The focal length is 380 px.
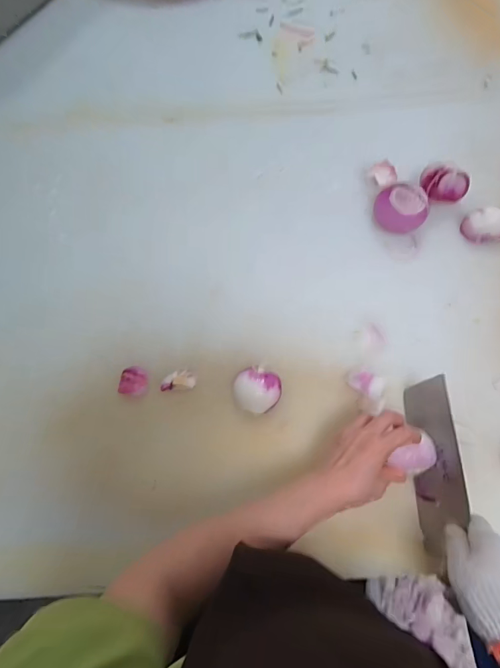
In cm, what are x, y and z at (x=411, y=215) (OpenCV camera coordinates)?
(25.7, -18.8, 60.5)

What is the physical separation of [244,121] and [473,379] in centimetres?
60.4

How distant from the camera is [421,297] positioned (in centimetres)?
58.3

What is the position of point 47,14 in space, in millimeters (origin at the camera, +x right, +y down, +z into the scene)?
(-478, -752, 908)

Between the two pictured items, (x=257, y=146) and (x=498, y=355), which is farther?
(x=257, y=146)

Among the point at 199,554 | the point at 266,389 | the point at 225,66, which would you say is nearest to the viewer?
the point at 199,554

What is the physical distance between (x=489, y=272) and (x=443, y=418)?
285mm

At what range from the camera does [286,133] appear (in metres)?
0.72

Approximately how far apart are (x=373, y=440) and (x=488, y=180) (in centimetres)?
54.7

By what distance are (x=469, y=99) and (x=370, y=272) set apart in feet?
1.49

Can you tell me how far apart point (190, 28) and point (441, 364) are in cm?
87.4

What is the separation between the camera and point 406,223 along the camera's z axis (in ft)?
2.01

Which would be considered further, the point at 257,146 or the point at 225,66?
the point at 225,66

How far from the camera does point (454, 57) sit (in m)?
0.79

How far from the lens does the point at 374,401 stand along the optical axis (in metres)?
0.53

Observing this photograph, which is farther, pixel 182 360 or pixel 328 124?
pixel 328 124

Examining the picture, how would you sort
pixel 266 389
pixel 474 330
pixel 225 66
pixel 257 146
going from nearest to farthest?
pixel 266 389, pixel 474 330, pixel 257 146, pixel 225 66

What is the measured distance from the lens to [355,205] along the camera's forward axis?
650 mm

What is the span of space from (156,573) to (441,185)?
0.65 m

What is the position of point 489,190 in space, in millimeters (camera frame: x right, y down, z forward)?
(417, -249, 661)

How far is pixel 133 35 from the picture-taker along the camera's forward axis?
820 mm

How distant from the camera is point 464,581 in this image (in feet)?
1.16

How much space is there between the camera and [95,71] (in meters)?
0.76
